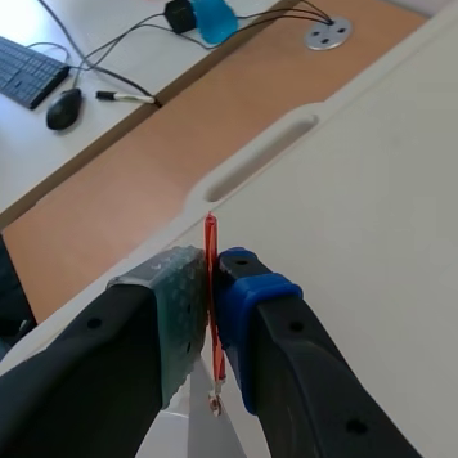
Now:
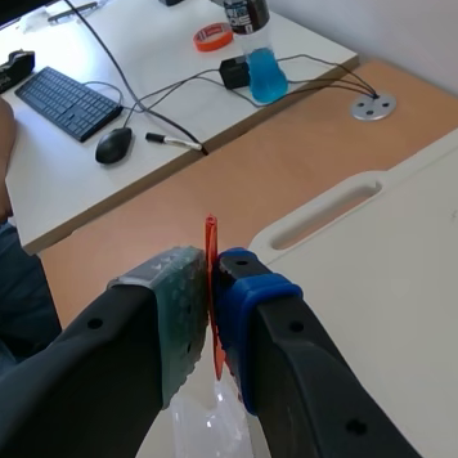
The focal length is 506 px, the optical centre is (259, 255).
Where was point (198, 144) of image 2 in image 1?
[150, 97]
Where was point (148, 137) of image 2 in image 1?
[99, 95]
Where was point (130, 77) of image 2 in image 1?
[74, 34]
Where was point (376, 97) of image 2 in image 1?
[331, 23]
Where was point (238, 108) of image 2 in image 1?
[188, 53]
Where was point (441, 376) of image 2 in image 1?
[386, 317]
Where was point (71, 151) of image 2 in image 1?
[22, 120]
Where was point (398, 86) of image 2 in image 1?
[352, 8]
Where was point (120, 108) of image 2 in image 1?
[67, 68]
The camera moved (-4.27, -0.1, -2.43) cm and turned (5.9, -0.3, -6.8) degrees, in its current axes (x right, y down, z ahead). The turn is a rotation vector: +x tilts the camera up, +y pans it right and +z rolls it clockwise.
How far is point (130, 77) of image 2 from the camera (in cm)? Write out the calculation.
Same point in image 1: (74, 34)
Lens distortion: small
With the camera's turn undone = (74, 34) rotated by (-5.9, 0.3, 6.8) degrees = (108, 75)
Disparity in x = 108 - 130 = -22 px
Pixels from centre = 108 - 259 = -151 px
Depth = (focal length * move right - pixels from centre * move ahead) / disparity = (506 * (-4.27) - (-151) * (-2.43)) / (-22) = (-2160.62 - 366.93) / (-22) = -2527.55 / (-22) = 114.9 cm
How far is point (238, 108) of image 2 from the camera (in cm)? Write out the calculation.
Same point in image 1: (188, 53)
Lens distortion: small
With the camera's turn undone = (188, 53) rotated by (-5.9, 0.3, 6.8) degrees = (214, 105)
Disparity in x = 214 - 238 = -24 px
Pixels from centre = 214 - 259 = -45 px
Depth = (focal length * move right - pixels from centre * move ahead) / disparity = (506 * (-4.27) - (-45) * (-2.43)) / (-24) = (-2160.62 - 109.35) / (-24) = -2269.97 / (-24) = 94.6 cm
